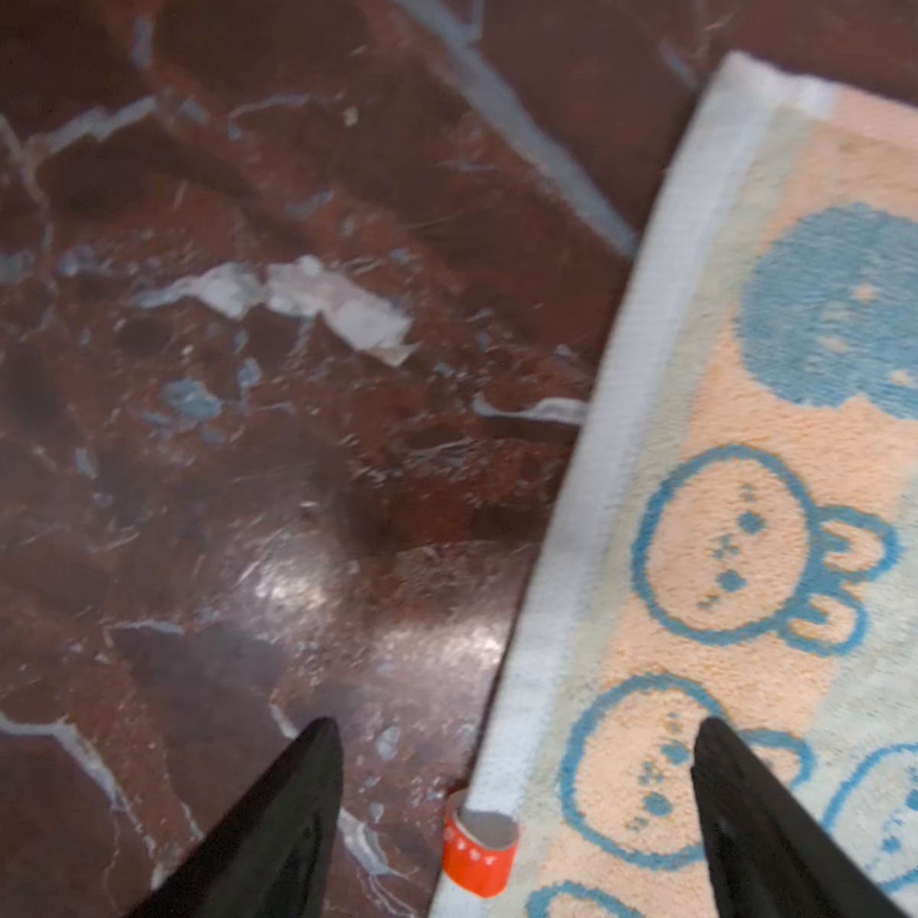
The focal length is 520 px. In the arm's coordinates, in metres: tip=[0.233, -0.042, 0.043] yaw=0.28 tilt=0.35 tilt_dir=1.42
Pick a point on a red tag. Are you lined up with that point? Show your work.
Red tag: pixel (478, 851)
Going straight down, the gripper lands at: (489, 645)
Error right in the picture ≈ -0.004 m
Error up in the picture ≈ -0.047 m
Picture right, in the arm's axes = (cos(yaw), sin(yaw)) = (cos(0.28), sin(0.28)) = (0.961, 0.276)
Picture up, in the arm's axes = (-sin(yaw), cos(yaw)) = (-0.276, 0.961)
Move = error right * picture right + error up * picture up = -0.004 * (0.961, 0.276) + (-0.047) * (-0.276, 0.961) = (0.009, -0.046) m
Goal = tip + move = (0.233, -0.042) + (0.009, -0.046) = (0.242, -0.088) m
Distance to move = sqrt(0.009^2 + (-0.046)^2) = 0.047 m
Lined up (within 0.02 m)? 0.047 >= 0.02, so no
